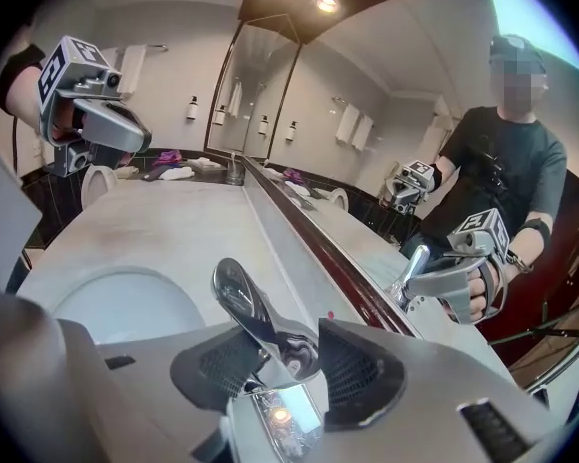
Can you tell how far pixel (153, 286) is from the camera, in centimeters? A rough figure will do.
It's roughly 20 cm from the lens.

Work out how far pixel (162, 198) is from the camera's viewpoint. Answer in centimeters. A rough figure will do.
Depth: 44 cm.

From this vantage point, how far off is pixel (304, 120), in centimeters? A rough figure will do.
Pixel (304, 120) sits about 115 cm away.

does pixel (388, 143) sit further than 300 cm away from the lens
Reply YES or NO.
NO

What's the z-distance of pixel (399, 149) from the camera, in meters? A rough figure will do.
1.24 m or so.

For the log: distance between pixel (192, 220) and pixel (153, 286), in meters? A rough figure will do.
The distance is about 0.23 m.

